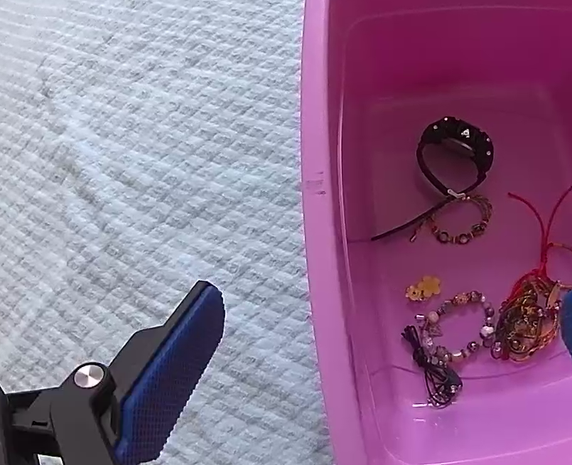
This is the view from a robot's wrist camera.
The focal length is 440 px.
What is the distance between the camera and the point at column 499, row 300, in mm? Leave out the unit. 349
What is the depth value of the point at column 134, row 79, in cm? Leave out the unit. 47.4
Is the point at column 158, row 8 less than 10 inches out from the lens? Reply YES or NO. NO.
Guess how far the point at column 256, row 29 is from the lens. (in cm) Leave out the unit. 44.8
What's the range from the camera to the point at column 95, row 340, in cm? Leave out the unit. 42.7
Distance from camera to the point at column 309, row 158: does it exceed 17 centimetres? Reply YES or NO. YES.
